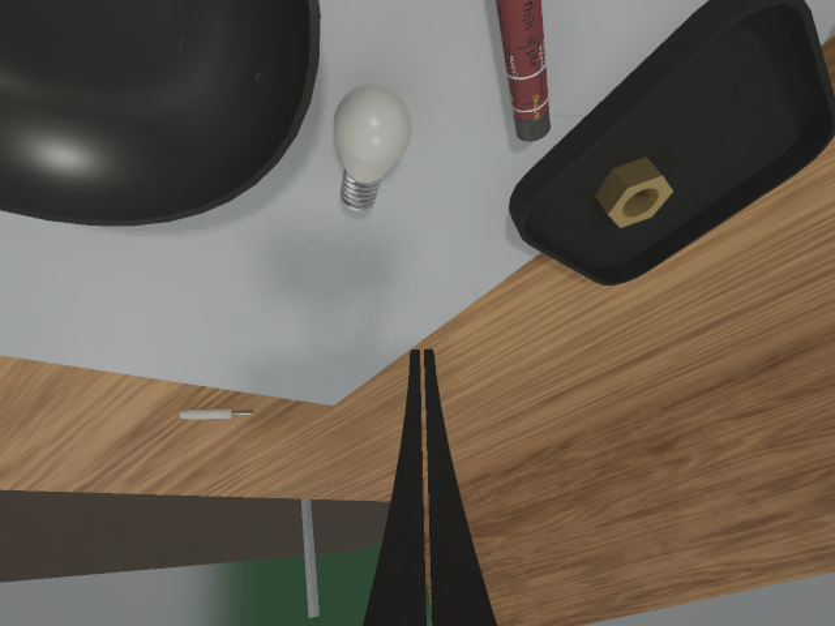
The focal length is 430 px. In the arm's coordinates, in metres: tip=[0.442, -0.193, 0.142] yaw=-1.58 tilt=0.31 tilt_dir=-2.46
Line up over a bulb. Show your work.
Bulb: pixel (369, 141)
Where the gripper would land: (370, 157)
Gap right in the image ≈ 0.001 m
Gap up in the image ≈ 0.007 m
Image right, in the arm's axes = (cos(yaw), sin(yaw)) = (cos(-1.58), sin(-1.58)) = (-0.009, -1.000)
Image up, in the arm's axes = (-sin(yaw), cos(yaw)) = (1.000, -0.009)
Move = gap right × image right + gap up × image up = 0.001 × (-0.009, -1.000) + 0.007 × (1.000, -0.009) = (0.007, -0.001) m
Target = tip + move = (0.442, -0.193) + (0.007, -0.001) = (0.449, -0.194) m
Distance to move = √(0.007² + (-0.001)²) = 0.007 m
Already lined up (within 0.02 m)? 0.007 < 0.02, so yes
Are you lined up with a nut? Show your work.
Nut: pixel (629, 184)
Where the gripper would land: (370, 157)
Gap right in the image ≈ 0.136 m
Gap up in the image ≈ -0.050 m
Image right, in the arm's axes = (cos(yaw), sin(yaw)) = (cos(-1.58), sin(-1.58)) = (-0.009, -1.000)
Image up, in the arm's axes = (-sin(yaw), cos(yaw)) = (1.000, -0.009)
Move = gap right × image right + gap up × image up = 0.136 × (-0.009, -1.000) + (-0.050) × (1.000, -0.009) = (-0.051, -0.136) m
Target = tip + move = (0.442, -0.193) + (-0.051, -0.136) = (0.391, -0.329) m
Distance to move = √((-0.051)² + (-0.136)²) = 0.145 m
Lined up (within 0.02 m)? 0.145 ≥ 0.02, so no
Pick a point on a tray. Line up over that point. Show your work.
Tray: pixel (690, 137)
Where the gripper would land: (370, 157)
Gap right in the image ≈ 0.176 m
Gap up in the image ≈ -0.037 m (as if seen from straight overhead; perspective puts the point's pixel above the landing spot)
Image right, in the arm's axes = (cos(yaw), sin(yaw)) = (cos(-1.58), sin(-1.58)) = (-0.009, -1.000)
Image up, in the arm's axes = (-sin(yaw), cos(yaw)) = (1.000, -0.009)
Move = gap right × image right + gap up × image up = 0.176 × (-0.009, -1.000) + (-0.037) × (1.000, -0.009) = (-0.039, -0.176) m
Target = tip + move = (0.442, -0.193) + (-0.039, -0.176) = (0.403, -0.369) m
Distance to move = √((-0.039)² + (-0.176)²) = 0.180 m
Already lined up (within 0.02 m)? 0.180 ≥ 0.02, so no
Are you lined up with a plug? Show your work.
Plug: pixel (210, 414)
Where the gripper would land: (370, 157)
Gap right in the image ≈ -0.157 m
Gap up in the image ≈ -0.238 m
Image right, in the arm's axes = (cos(yaw), sin(yaw)) = (cos(-1.58), sin(-1.58)) = (-0.009, -1.000)
Image up, in the arm's axes = (-sin(yaw), cos(yaw)) = (1.000, -0.009)
Move = gap right × image right + gap up × image up = -0.157 × (-0.009, -1.000) + (-0.238) × (1.000, -0.009) = (-0.237, 0.159) m
Target = tip + move = (0.442, -0.193) + (-0.237, 0.159) = (0.205, -0.034) m
Distance to move = √((-0.237)² + 0.159²) = 0.285 m
Lined up (within 0.02 m)? 0.285 ≥ 0.02, so no
